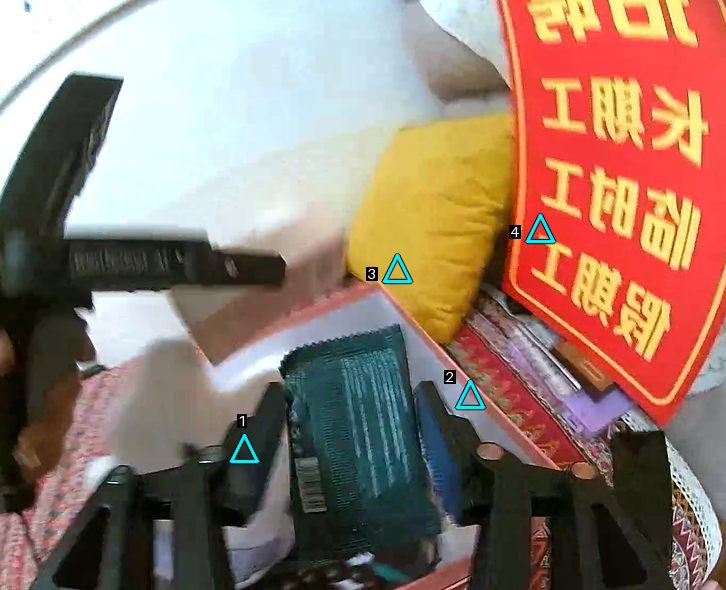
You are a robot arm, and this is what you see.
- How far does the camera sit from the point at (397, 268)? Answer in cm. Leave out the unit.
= 60.3
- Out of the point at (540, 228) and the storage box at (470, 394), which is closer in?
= storage box at (470, 394)
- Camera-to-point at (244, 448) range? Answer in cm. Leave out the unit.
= 7.5
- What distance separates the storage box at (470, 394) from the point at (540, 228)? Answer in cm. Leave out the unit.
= 23.8
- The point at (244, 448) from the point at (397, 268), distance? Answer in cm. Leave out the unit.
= 53.9
